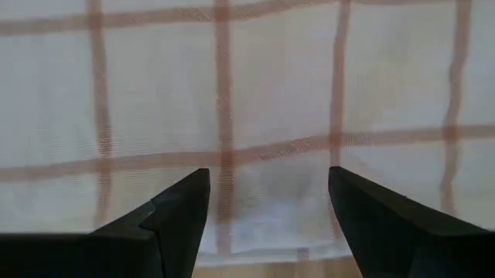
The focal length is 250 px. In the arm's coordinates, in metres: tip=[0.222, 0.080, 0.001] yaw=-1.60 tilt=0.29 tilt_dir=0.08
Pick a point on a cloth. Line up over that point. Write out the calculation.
Cloth: at (267, 89)
Where the gripper would land: (269, 175)
Offset right in the image ~ -0.001 m
Offset up in the image ~ 0.041 m
Image right, in the arm's axes = (cos(yaw), sin(yaw)) = (cos(-1.60), sin(-1.60)) = (-0.029, -1.000)
Image up, in the arm's axes = (-sin(yaw), cos(yaw)) = (1.000, -0.029)
Move = offset right * image right + offset up * image up = -0.001 * (-0.029, -1.000) + 0.041 * (1.000, -0.029) = (0.041, 0.000) m
Goal = tip + move = (0.222, 0.080) + (0.041, 0.000) = (0.263, 0.080) m
Distance to move = sqrt(0.041**2 + 0.000**2) = 0.041 m
Already lined up (within 0.02 m)? 0.041 >= 0.02, so no
